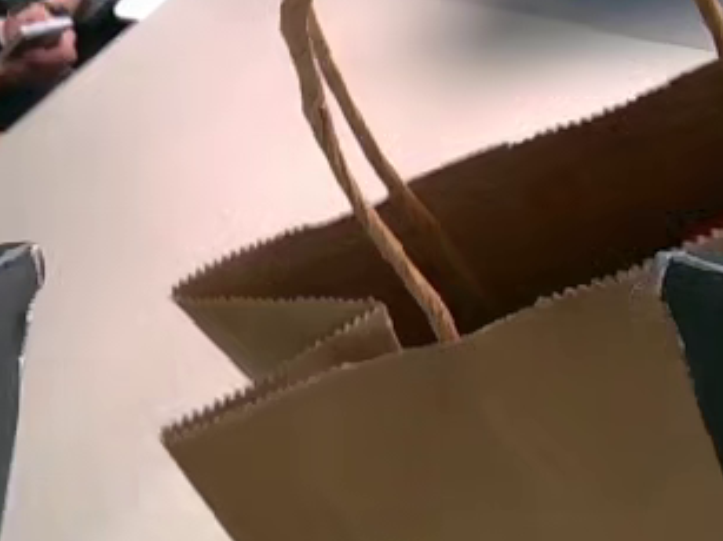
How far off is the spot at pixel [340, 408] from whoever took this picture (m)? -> Roughly 0.188 meters.
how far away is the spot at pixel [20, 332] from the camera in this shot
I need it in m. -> Roughly 0.095 meters.
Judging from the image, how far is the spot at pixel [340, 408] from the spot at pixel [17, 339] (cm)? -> Roughly 10.2 centimeters.
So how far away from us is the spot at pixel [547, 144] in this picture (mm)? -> Roughly 208 millimeters.
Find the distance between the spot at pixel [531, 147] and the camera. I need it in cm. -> Roughly 20.8 centimeters.
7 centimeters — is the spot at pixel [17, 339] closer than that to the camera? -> No.
